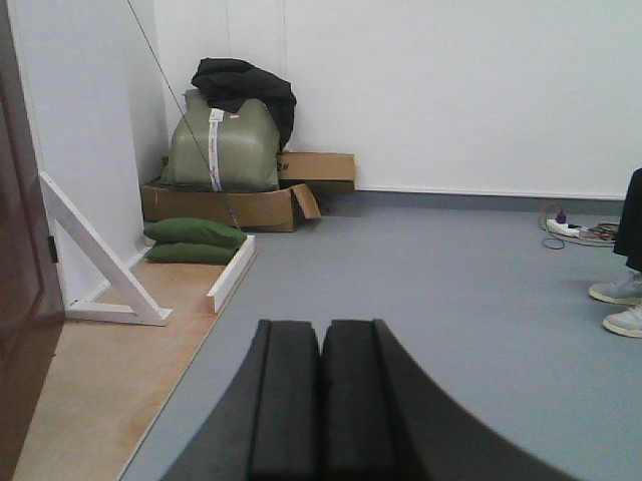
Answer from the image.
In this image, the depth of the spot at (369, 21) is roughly 283.1cm.
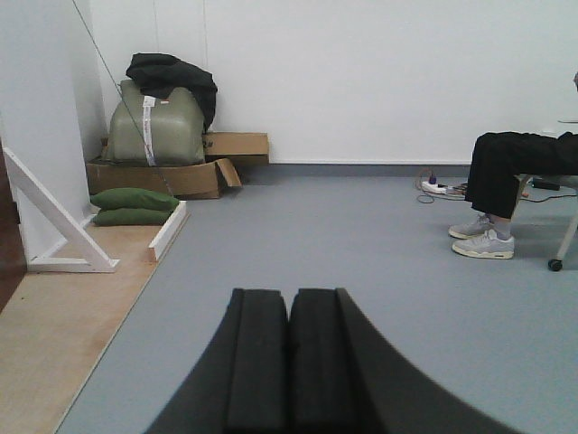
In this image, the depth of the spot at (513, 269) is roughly 204.8cm.
